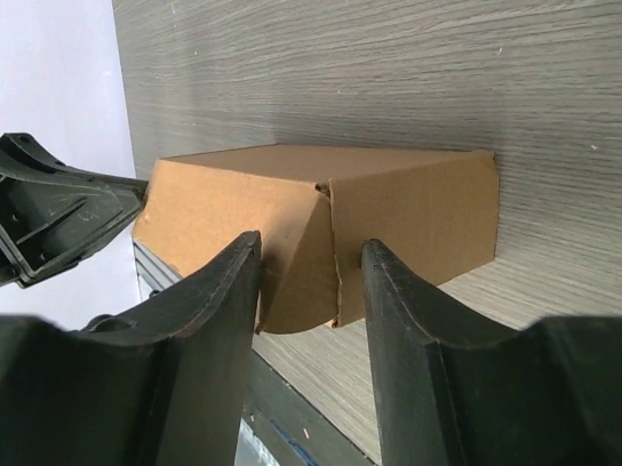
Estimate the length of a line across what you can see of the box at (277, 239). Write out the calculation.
True size ≈ 18.6 cm
Endpoints: (138, 239), (495, 239)
Size in pixels = 495 - 138 = 357 px
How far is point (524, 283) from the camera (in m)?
0.191
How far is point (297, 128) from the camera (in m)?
0.310
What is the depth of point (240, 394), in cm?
10.9
